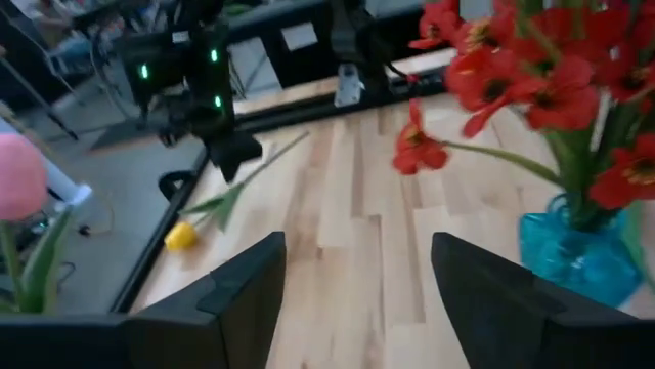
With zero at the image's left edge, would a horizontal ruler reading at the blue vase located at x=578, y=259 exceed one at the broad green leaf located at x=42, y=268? yes
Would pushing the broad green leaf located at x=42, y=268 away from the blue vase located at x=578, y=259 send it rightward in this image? no
